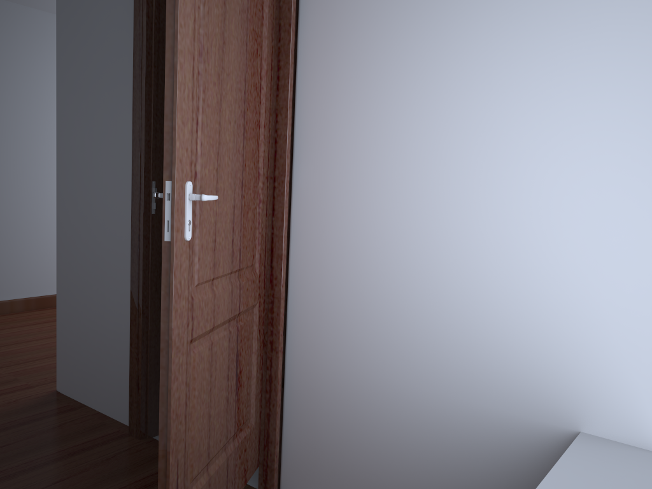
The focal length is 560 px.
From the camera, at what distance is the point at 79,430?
252cm

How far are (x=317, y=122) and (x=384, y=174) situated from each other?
1.02ft

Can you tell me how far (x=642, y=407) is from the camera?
1.31 metres

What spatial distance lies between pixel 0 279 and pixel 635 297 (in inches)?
183

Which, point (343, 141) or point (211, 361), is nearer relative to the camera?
point (211, 361)

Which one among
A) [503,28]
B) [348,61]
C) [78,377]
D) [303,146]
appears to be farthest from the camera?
[78,377]

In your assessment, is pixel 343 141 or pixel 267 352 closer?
pixel 343 141

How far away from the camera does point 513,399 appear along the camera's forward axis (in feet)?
4.89

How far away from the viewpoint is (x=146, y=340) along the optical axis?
243 cm

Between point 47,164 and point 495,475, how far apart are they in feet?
14.6

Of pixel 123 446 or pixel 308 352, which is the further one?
pixel 123 446

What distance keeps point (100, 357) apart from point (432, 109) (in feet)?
6.55

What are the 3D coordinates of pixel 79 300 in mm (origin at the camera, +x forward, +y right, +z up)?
(2789, -1216, -278)

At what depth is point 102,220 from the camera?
2.63 meters

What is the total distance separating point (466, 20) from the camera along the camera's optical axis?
1520mm

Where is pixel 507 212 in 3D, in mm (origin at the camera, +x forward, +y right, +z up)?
(1478, 474, 84)

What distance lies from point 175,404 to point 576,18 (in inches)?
52.2

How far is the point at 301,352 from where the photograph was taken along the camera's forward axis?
193cm

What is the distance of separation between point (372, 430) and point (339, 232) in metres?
0.63

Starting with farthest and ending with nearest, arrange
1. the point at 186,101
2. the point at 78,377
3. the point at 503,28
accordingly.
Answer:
1. the point at 78,377
2. the point at 503,28
3. the point at 186,101

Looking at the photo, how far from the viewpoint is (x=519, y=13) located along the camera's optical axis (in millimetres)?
1434

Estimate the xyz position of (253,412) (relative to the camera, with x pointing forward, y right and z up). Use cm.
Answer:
(191, -24, -57)

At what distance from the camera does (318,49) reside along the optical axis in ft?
5.99
